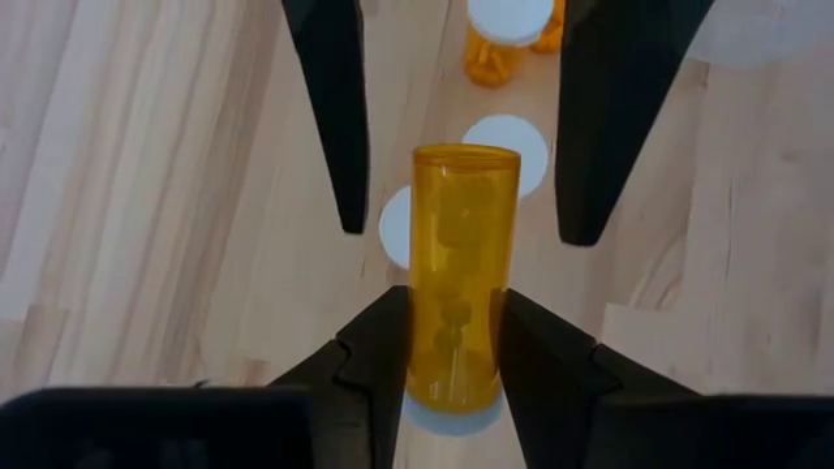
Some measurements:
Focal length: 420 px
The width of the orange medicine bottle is 0.8 in.
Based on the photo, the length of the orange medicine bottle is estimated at 2.3 in.
